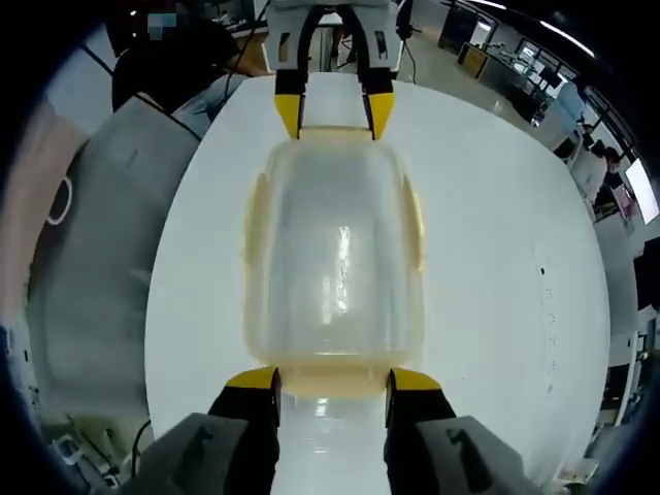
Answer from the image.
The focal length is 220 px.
- pixel (x=160, y=244) z distance from camera (mm): 221
- line length pixel (x=305, y=239) to pixel (x=384, y=439) (mm): 216
- pixel (x=182, y=317) camera range (mm): 196
- pixel (x=305, y=239) observed depth (mm): 182
- 3D distance between pixel (x=496, y=365) and pixel (x=182, y=317) (mm): 377
- camera-to-pixel (x=496, y=365) distance (mm): 192
